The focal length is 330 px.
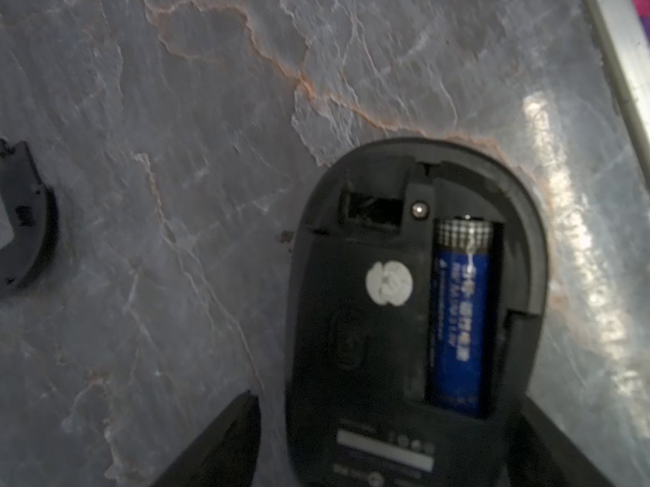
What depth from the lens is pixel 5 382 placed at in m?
0.160

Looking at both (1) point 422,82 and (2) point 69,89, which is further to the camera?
(2) point 69,89

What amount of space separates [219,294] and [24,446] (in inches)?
4.15

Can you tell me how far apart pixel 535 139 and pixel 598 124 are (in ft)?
0.055

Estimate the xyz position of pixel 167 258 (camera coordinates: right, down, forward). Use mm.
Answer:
(-55, 5, 131)

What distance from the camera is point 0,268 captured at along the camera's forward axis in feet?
0.506

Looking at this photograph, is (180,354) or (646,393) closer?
(646,393)

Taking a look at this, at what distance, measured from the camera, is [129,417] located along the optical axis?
14.0 cm

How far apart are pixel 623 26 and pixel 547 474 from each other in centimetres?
11.0

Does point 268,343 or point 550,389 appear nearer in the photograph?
point 550,389

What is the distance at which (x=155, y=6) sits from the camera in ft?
0.425

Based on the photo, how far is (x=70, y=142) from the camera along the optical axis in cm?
14.5

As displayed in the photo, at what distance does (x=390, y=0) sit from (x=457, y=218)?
0.074 meters

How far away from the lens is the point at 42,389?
0.503 ft

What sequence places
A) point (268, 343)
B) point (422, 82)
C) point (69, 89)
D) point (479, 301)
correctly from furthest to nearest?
point (69, 89)
point (268, 343)
point (422, 82)
point (479, 301)

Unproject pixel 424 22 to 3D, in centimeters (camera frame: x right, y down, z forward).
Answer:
(3.1, -6.4, 9.7)

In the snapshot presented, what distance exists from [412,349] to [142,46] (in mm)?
138

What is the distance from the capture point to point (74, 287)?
0.146 m

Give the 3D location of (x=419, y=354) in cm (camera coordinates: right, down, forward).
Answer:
(2.1, 2.3, 7.3)

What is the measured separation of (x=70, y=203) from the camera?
14.6 cm

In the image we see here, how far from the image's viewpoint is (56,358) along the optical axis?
0.493 feet

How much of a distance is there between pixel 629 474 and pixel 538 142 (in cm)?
9.0

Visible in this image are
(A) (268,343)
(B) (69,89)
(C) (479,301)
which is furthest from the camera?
(B) (69,89)
